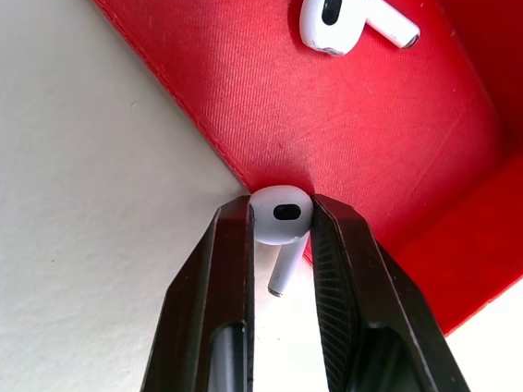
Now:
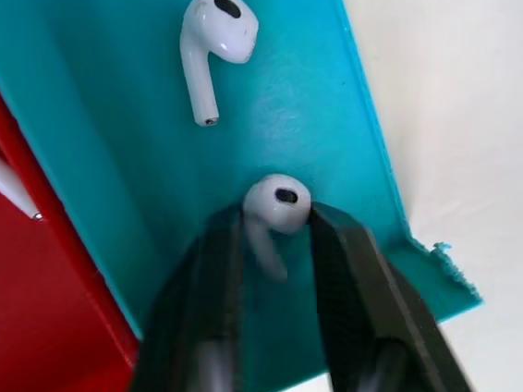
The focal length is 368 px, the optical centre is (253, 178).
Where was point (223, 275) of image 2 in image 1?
on the gripper
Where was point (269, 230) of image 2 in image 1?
moved
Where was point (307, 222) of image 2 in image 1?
on the gripper
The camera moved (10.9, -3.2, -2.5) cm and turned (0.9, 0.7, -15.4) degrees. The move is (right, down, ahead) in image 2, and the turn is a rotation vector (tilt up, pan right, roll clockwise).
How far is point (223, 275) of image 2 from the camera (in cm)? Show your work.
Match in image 1: it moves with the camera, so can't triangulate
Depth by eye ~ 6.4 cm
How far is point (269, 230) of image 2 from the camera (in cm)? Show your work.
Match in image 1: it moved, so can't triangulate
Depth by eye ~ 9.4 cm
